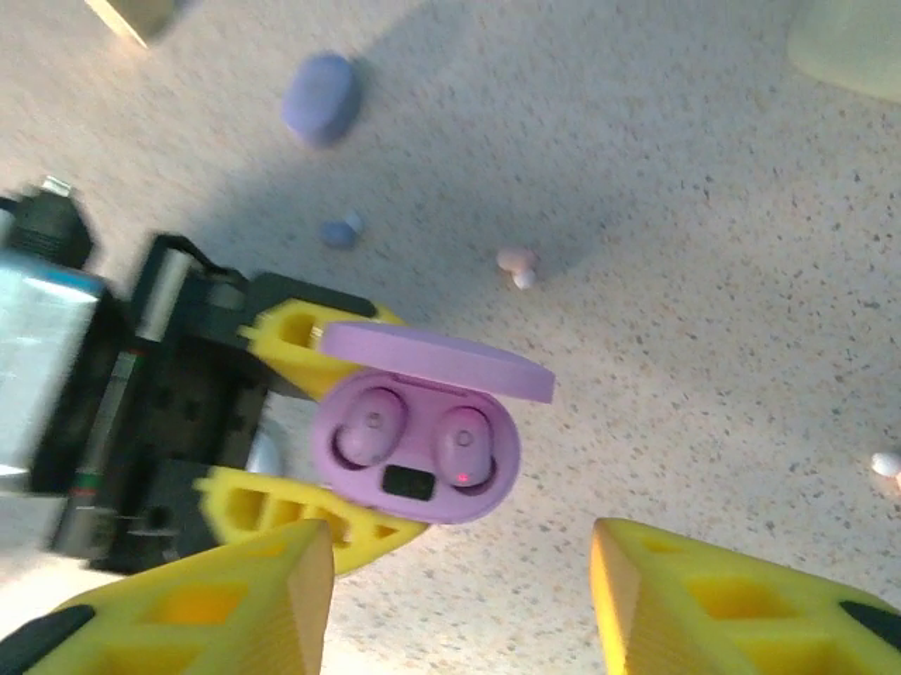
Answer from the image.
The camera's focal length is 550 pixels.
Q1. The left gripper takes the pink charging case at (439, 373) and the right gripper takes the earbud at (465, 429), both held across their width. Which gripper is closed further, left arm or right arm?
(A) right arm
(B) left arm
A1. (A) right arm

Q2. Which would hide a smaller part of the camera image when carried close to the lens, the earbud at (465, 429) or the pink charging case at (439, 373)?
(A) the earbud
(B) the pink charging case
A2. (A) the earbud

